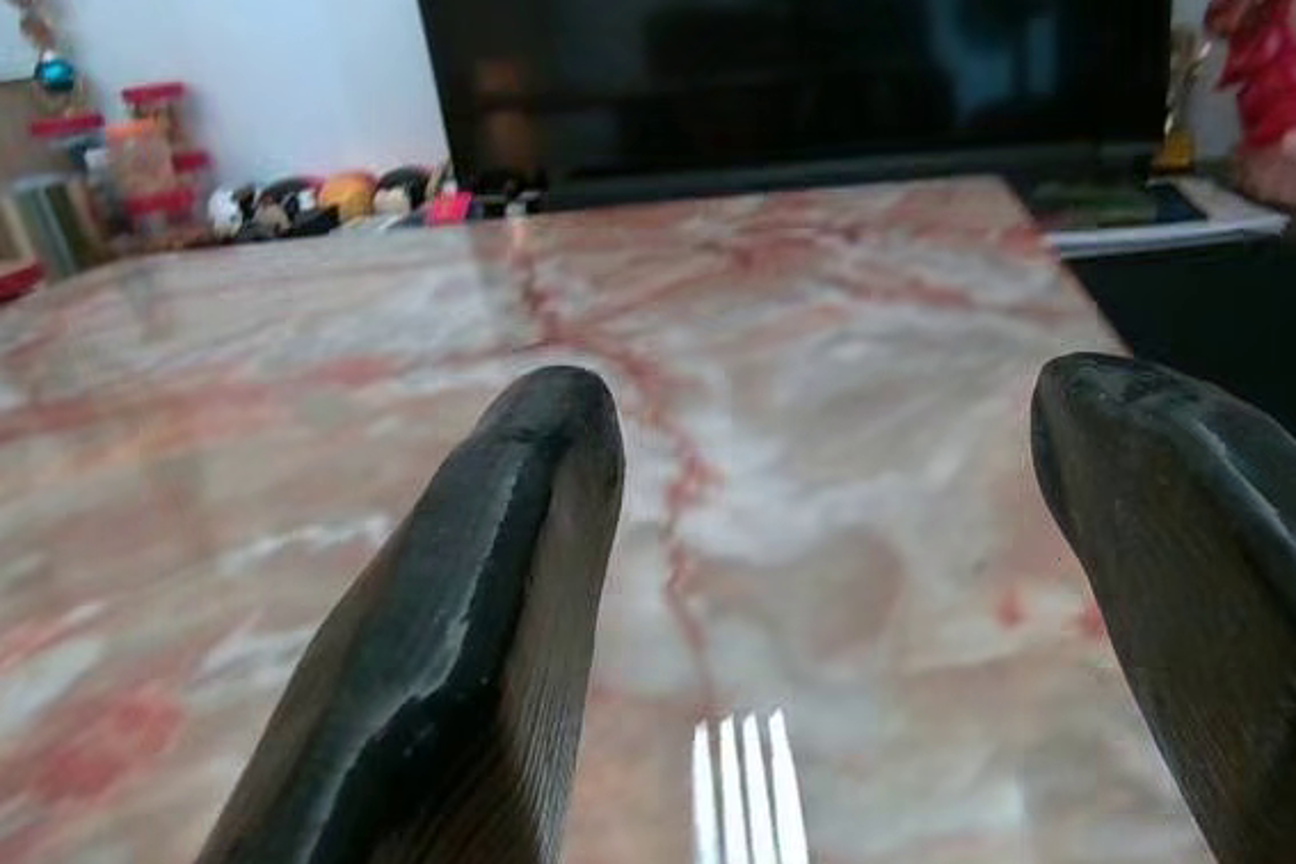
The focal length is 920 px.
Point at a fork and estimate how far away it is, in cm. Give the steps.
Location: (750, 796)
Endpoints: (694, 803), (799, 796)
Apparent span = sqrt((799 - 694)^2 + (803 - 796)^2) = 105 px
Actual span: about 2.6 cm
Distance from the camera = focal length * actual span / apparent span = 920 * 2.6 / 105 = 22.8 cm
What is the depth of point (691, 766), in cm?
23.6
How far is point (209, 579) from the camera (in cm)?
34.8
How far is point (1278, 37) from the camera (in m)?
1.204
